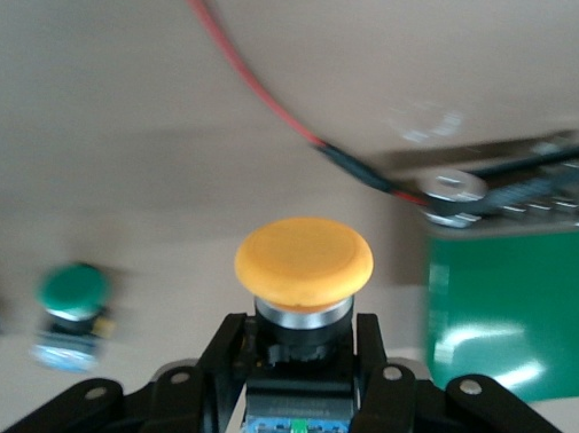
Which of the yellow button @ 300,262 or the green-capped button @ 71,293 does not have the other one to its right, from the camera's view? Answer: The yellow button
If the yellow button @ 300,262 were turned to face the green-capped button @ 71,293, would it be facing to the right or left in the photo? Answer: Left
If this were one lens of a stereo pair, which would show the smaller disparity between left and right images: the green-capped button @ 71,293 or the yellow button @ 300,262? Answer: The green-capped button
